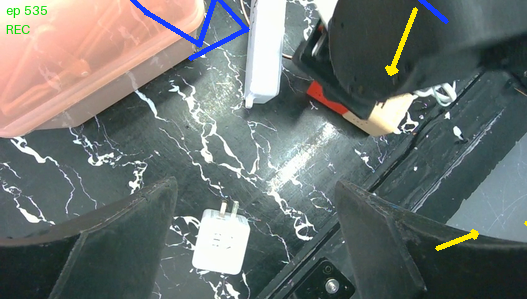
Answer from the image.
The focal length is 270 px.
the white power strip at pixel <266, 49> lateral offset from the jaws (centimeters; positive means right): +1.0
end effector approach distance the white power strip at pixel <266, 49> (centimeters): 18.3
